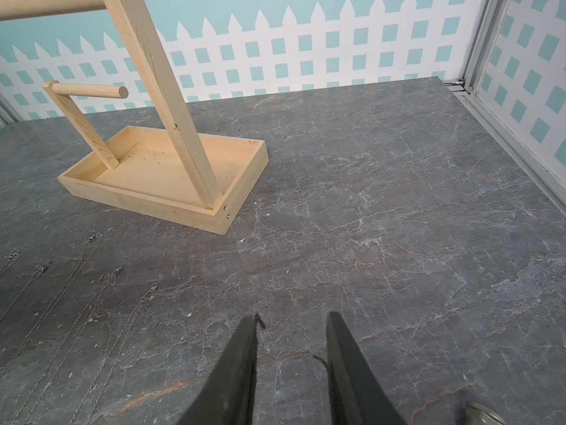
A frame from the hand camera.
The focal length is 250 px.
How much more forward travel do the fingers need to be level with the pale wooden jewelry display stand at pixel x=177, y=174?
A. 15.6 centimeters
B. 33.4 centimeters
B
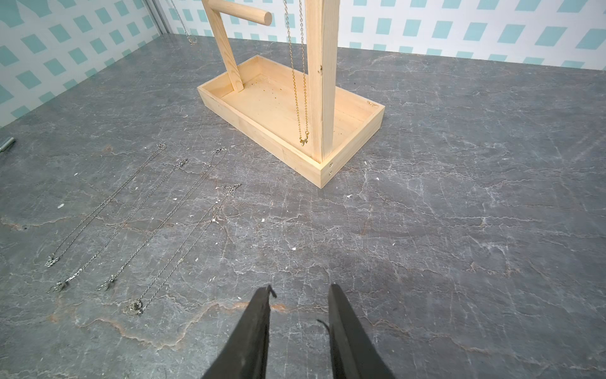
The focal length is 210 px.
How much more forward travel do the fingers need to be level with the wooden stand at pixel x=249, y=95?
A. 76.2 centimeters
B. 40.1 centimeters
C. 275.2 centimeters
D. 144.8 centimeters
B
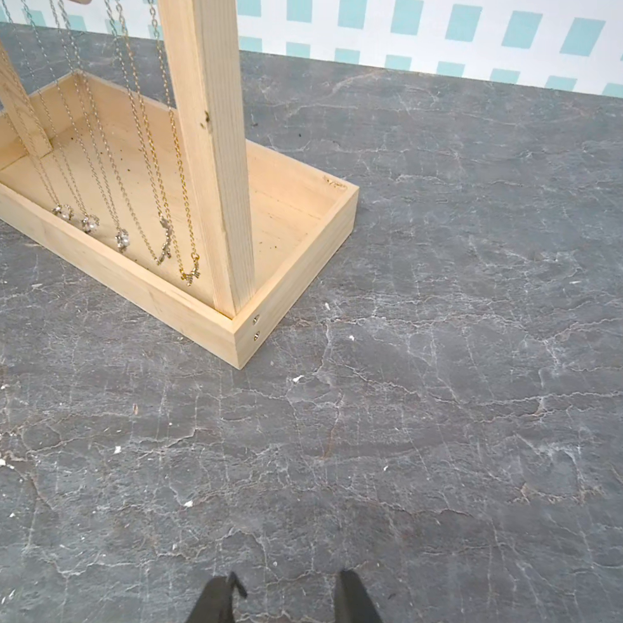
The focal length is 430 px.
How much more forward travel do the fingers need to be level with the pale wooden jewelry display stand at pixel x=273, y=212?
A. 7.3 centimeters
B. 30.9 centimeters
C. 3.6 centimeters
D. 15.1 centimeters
B
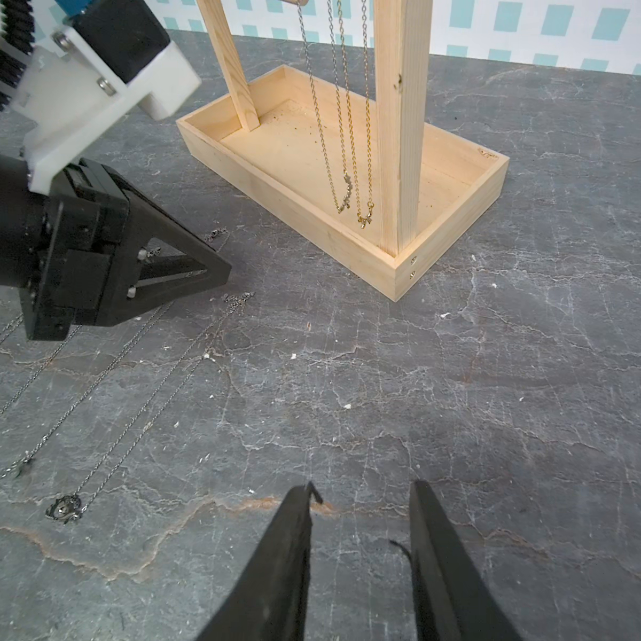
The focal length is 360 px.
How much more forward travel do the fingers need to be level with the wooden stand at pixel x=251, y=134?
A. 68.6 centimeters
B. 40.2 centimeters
B
